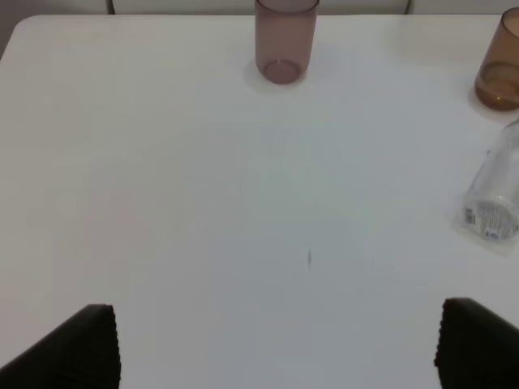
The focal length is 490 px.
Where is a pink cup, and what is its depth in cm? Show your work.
Position in the image: (285, 36)
Endpoints: (255, 42), (311, 42)
Size in the image = 311 - 255 = 56 px
Real size ≈ 5.8 cm
Depth = focal length * real size / size in the image = 490 * 5.8 / 56 = 50.8 cm
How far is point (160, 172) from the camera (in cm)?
44.2
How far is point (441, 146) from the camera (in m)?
0.484
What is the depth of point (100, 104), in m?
0.494
